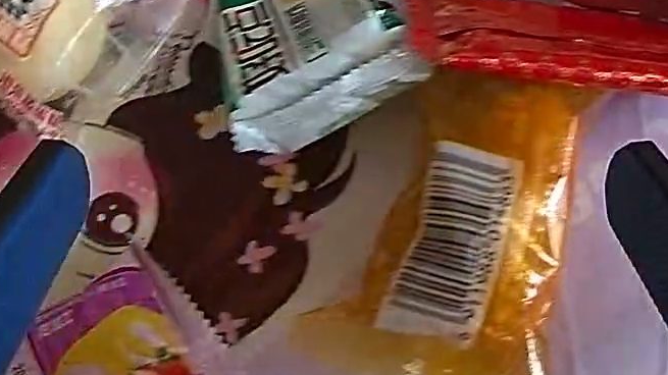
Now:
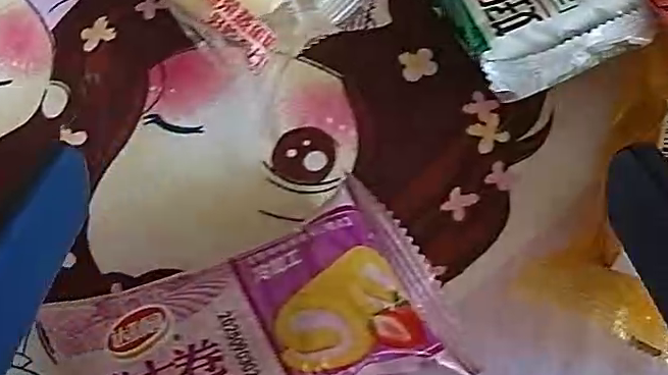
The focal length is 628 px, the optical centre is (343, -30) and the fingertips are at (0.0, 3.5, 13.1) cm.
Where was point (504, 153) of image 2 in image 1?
[301, 202]
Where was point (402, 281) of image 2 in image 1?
[182, 336]
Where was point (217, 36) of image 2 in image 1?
[21, 117]
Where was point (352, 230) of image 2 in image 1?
[126, 290]
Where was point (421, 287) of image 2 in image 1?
[204, 342]
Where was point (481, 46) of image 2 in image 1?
[233, 105]
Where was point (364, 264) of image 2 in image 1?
[131, 322]
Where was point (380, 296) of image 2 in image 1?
[143, 352]
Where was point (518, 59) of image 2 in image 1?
[267, 115]
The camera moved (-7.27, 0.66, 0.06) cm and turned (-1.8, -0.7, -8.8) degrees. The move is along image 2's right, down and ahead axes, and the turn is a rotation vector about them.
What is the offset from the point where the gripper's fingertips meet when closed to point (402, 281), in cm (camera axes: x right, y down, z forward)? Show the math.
Same point in image 1: (182, 336)
Lens distortion: too large to triangulate
Estimated depth ≈ 14.6 cm
Right of the camera ≈ 1.5 cm
Down from the camera ≈ 8.0 cm
Offset = (right, down, depth) - fingertips = (1.5, 8.0, 14.6) - (0.0, 3.5, 13.1) = (1.5, 4.5, 1.5) cm
Between the fingers? no
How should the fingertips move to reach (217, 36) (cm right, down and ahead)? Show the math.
Same point in image 1: (21, 117)
Lens distortion: too large to triangulate
Estimated depth ≈ 18.3 cm
Right of the camera = (x - centre x) · depth / focal length = (217 - 343) · 18.3 / 628 = -3.7 cm
Down from the camera = (y - centre y) · depth / focal length = (36 - (-30)) · 18.3 / 628 = 1.9 cm
Offset = (right, down, depth) - fingertips = (-3.7, 1.9, 18.3) - (0.0, 3.5, 13.1) = (-3.7, -1.6, 5.2) cm
Between the fingers? no
